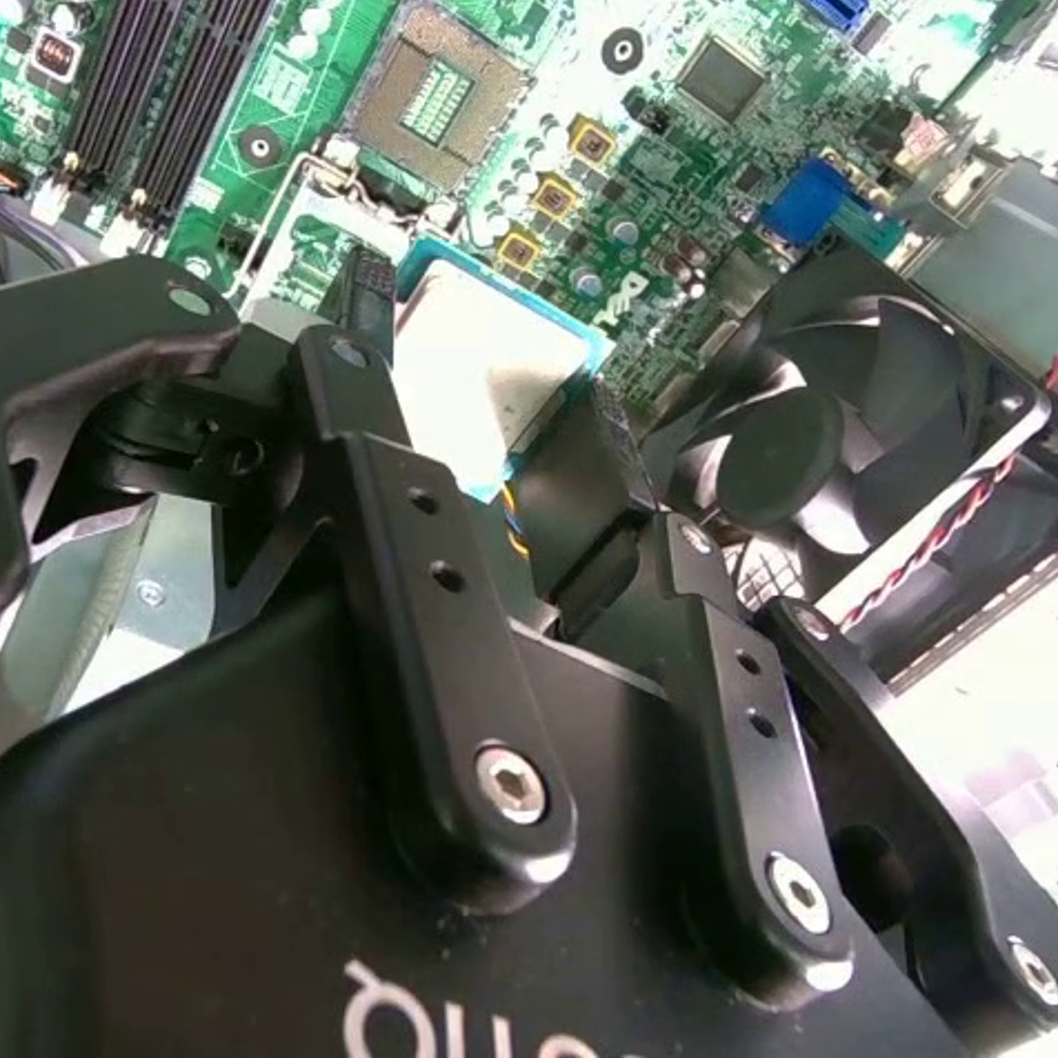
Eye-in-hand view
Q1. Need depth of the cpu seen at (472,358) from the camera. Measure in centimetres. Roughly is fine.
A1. 15

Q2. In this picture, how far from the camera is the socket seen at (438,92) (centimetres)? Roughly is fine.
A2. 25

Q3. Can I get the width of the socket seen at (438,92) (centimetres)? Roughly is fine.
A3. 4

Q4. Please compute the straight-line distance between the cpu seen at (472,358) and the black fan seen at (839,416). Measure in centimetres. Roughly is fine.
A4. 10

